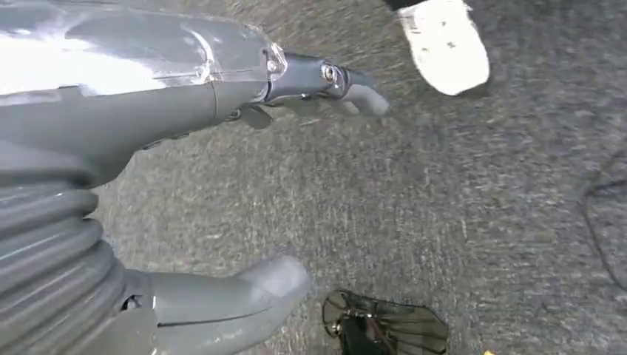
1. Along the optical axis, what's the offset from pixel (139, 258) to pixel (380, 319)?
About -22 cm.
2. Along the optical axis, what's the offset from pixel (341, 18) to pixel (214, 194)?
About 9 cm.
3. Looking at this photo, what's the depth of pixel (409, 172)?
About 46 cm.
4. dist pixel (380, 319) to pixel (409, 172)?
About 21 cm.
